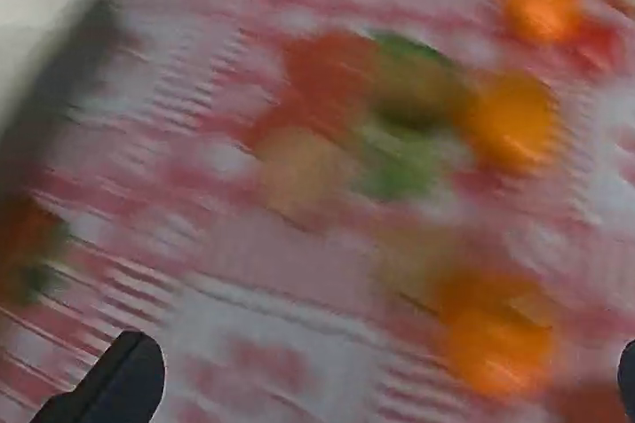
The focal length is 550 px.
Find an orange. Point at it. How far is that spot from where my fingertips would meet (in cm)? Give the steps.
Where the fingertips would meet: at (392, 328), depth ≈ 12.9 cm
Orange: at (512, 114), depth ≈ 17.4 cm
Forward = object depth - fingertip depth = 17.4 - 12.9 = 4.5 cm
Right of the fingertips ≈ 3.9 cm
Down from the fingertips ≈ -5.7 cm
Distance = √(forward² + right² + down²) = √(4.5² + 3.9² + (-5.7)²) = 8.2 cm
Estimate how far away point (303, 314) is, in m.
0.168
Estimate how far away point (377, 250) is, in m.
0.179
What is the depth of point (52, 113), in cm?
21.0
